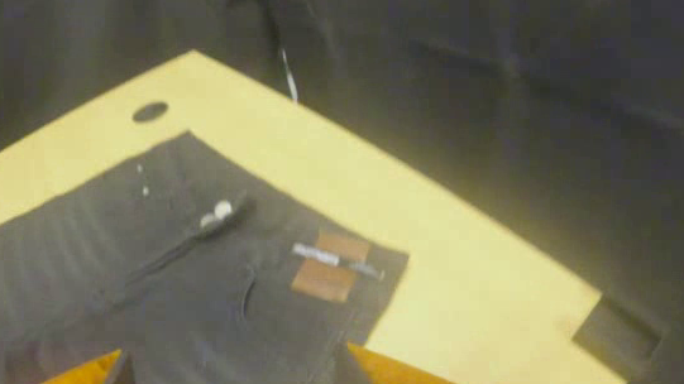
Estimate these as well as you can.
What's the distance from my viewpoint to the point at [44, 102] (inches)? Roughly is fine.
Around 24 inches.

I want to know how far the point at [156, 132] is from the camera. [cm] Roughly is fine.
Around 49 centimeters.

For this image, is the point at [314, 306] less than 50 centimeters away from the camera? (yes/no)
Yes.

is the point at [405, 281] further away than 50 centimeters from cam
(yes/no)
No.

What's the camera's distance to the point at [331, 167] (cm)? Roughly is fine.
Around 41 centimeters.

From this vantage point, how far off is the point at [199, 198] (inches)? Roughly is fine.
Around 14 inches.

